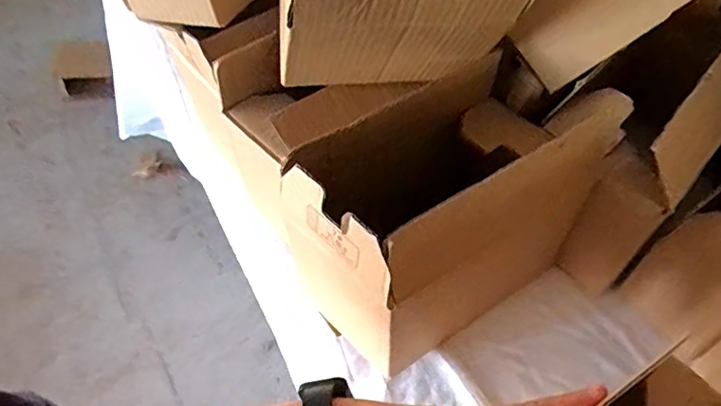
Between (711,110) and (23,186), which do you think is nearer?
(711,110)

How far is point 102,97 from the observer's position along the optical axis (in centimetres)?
171.7

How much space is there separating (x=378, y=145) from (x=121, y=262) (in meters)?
1.03

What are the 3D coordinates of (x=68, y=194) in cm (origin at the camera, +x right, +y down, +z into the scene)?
(-74.9, -2.1, 138.2)

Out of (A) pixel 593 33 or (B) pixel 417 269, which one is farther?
(A) pixel 593 33

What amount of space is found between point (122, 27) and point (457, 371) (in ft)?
3.55

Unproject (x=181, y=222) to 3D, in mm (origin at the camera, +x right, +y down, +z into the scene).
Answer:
(-472, 51, 1421)

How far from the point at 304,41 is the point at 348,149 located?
0.308ft

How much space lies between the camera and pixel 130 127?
1374 millimetres

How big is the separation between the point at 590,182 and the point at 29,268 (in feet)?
4.17

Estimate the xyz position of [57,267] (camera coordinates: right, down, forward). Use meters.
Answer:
(-0.704, 0.151, 1.249)

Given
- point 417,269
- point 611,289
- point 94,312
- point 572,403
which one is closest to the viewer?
point 572,403

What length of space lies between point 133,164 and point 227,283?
503 mm

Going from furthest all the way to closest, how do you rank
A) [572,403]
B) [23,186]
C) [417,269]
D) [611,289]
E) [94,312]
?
[23,186]
[94,312]
[611,289]
[417,269]
[572,403]

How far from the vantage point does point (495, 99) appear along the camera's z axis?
58.6 cm

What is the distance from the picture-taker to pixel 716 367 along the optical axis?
18.91 inches

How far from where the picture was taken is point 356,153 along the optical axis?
457mm

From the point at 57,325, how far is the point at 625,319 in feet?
3.72

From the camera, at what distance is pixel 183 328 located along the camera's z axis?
4.009 feet

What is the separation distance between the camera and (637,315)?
548mm

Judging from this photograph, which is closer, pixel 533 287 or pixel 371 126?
pixel 371 126

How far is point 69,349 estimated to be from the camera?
3.768 feet

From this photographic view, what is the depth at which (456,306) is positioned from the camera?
496 mm
